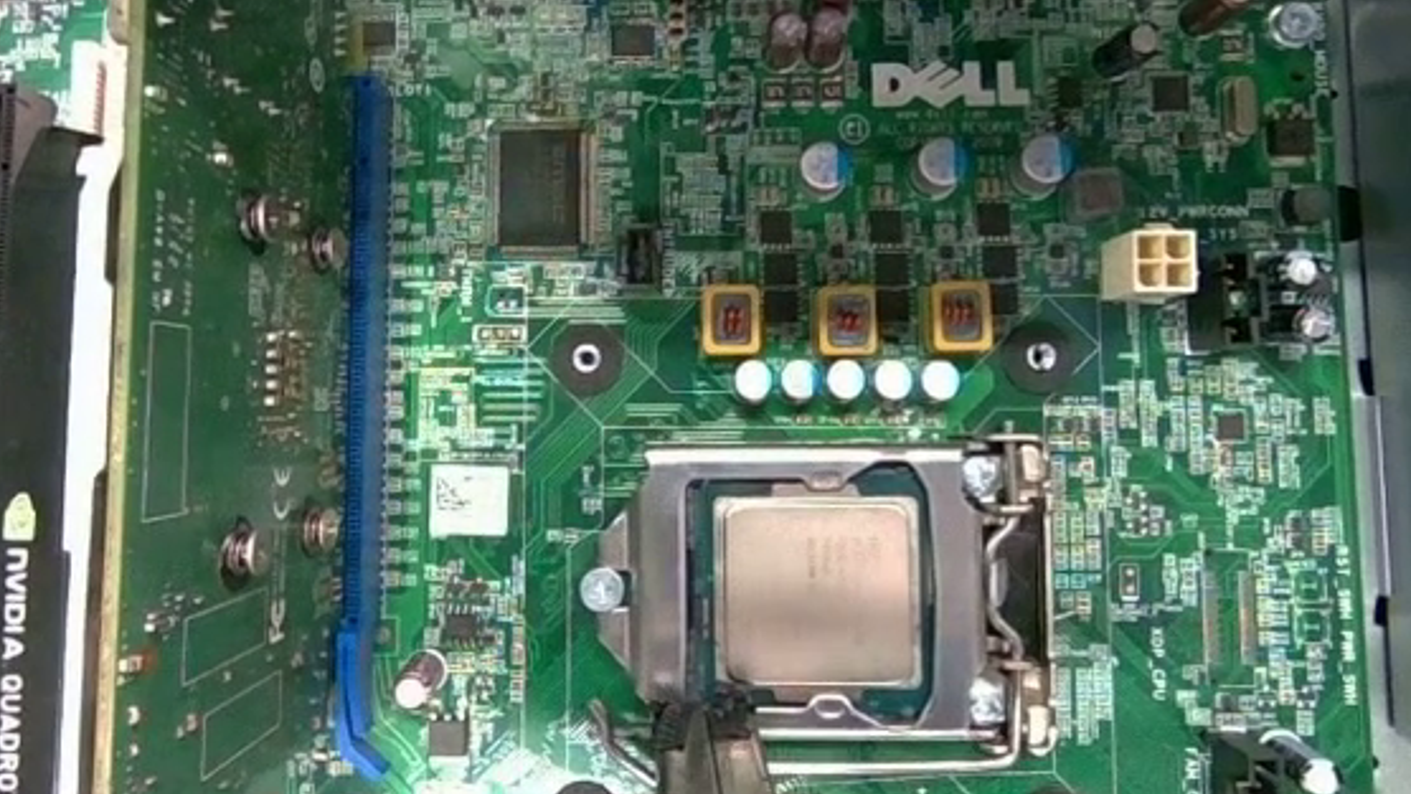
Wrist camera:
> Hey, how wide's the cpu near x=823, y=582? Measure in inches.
approximately 1.2 in
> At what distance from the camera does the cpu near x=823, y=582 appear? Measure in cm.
approximately 15.8 cm
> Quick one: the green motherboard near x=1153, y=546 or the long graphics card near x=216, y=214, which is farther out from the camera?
the green motherboard
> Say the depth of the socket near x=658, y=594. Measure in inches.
approximately 6.3 in
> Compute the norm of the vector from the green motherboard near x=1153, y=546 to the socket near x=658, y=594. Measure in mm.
approximately 80 mm
